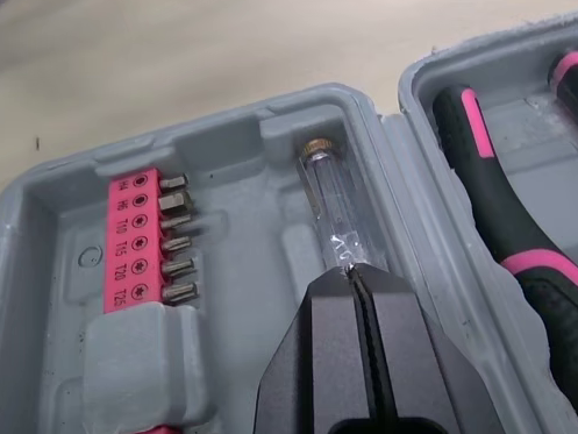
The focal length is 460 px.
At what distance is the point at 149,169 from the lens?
0.146 metres

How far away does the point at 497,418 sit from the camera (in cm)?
5.9

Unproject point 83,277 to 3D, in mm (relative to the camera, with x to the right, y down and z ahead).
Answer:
(-63, 19, 142)

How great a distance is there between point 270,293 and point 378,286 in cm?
4.3

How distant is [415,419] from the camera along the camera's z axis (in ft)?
0.186

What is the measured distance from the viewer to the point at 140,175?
5.73 inches

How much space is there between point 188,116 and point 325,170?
7.1 centimetres

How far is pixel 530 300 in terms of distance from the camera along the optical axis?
10.2 cm

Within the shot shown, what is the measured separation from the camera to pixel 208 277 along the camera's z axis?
130 mm

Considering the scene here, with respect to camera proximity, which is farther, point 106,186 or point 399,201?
point 106,186

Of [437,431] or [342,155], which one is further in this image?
[342,155]

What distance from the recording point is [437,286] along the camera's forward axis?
105mm

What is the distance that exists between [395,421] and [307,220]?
80 mm

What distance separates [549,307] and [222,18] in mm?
183

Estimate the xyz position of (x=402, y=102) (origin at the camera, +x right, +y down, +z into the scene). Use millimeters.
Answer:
(34, -34, 137)

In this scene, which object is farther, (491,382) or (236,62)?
(236,62)

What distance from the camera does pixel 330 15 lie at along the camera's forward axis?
20.0cm
